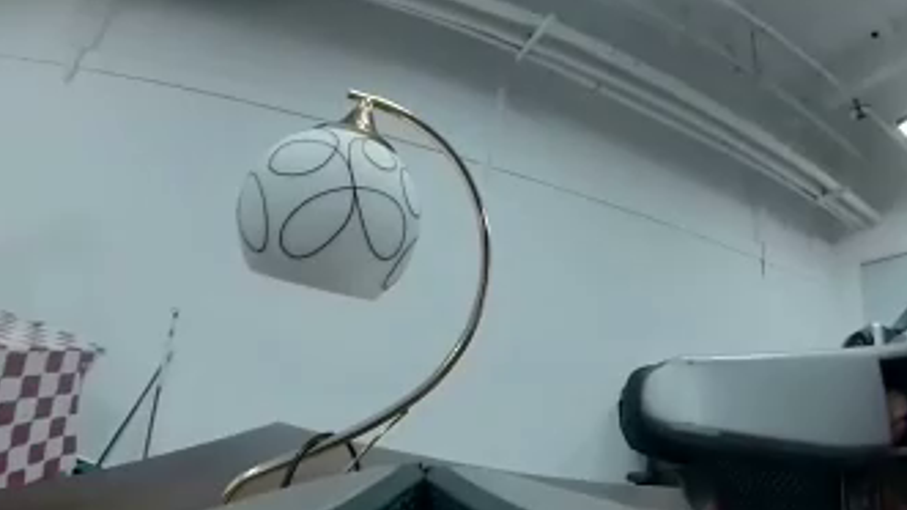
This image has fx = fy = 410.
[request] Could you tell me how far apart the round white shade at pixel (327, 209) and the curved brass stem at pixel (368, 102) really are?
[reply] 12.0 centimeters.
[request] Can you estimate how wide the round white shade actually is?
[reply] 11.5 centimeters.
[request] Which is at less depth: the curved brass stem or the round white shade?
[reply] The round white shade.
